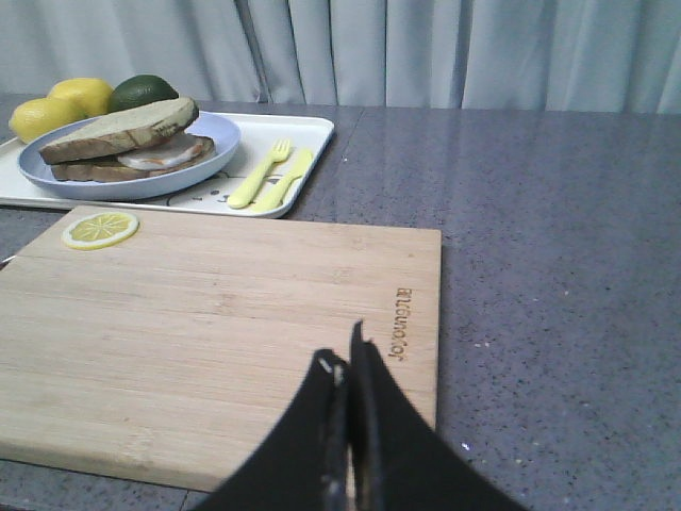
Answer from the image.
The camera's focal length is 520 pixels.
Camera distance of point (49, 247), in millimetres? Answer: 421 millimetres
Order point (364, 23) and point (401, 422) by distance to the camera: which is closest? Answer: point (401, 422)
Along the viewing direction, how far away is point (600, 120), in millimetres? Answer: 689 millimetres
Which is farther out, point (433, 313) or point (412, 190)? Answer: point (412, 190)
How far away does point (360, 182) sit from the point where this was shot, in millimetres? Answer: 547 millimetres
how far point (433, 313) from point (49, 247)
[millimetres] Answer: 306 millimetres
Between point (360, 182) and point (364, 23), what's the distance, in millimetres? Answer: 282 millimetres
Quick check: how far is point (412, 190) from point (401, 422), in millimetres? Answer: 460 millimetres
